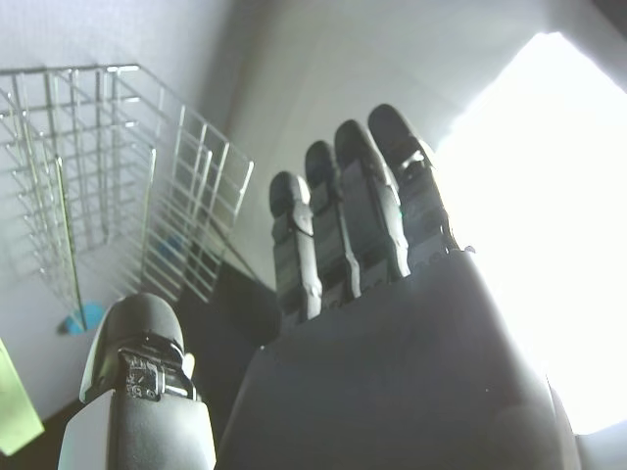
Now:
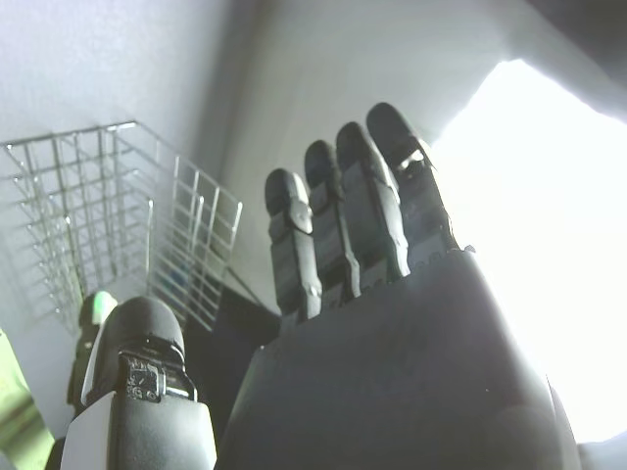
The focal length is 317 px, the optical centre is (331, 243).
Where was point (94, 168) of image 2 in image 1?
[90, 114]
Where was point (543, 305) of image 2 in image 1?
[549, 295]
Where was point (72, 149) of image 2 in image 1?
[67, 88]
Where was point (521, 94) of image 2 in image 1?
[555, 72]
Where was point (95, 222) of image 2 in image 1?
[88, 175]
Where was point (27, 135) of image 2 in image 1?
[16, 66]
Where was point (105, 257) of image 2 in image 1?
[97, 215]
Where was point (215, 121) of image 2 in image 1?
[222, 77]
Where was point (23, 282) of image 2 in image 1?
[5, 235]
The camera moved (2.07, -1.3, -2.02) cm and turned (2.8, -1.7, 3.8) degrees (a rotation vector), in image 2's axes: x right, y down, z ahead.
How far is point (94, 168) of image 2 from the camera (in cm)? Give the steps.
Match in image 1: (90, 114)
Lens distortion: small
With the camera's turn undone = (90, 114) rotated by (-2.8, 1.7, -3.8) degrees = (101, 149)
Shift in y = 149 - 168 = -19 px
Pixels from centre = 149 - 243 = -94 px
Depth = (focal length * move down - pixels from centre * move ahead) / shift = (317 * (-1.3) - (-94) * (-2.02)) / (-19) = (-412.1 - 189.88) / (-19) = -601.98 / (-19) = 31.7 cm
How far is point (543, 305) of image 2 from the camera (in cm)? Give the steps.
Match in image 1: (549, 295)
Lens distortion: small
With the camera's turn undone = (549, 295) rotated by (-2.8, 1.7, -3.8) degrees = (569, 297)
Shift in x = 569 - 543 = 26 px
Pixels from centre = 569 - 331 = 238 px
Depth = (focal length * move right - pixels from centre * move ahead) / shift = (317 * 2.07 - 238 * (-2.02)) / 26 = (656.19 - (-480.76)) / 26 = 1136.95 / 26 = 43.7 cm
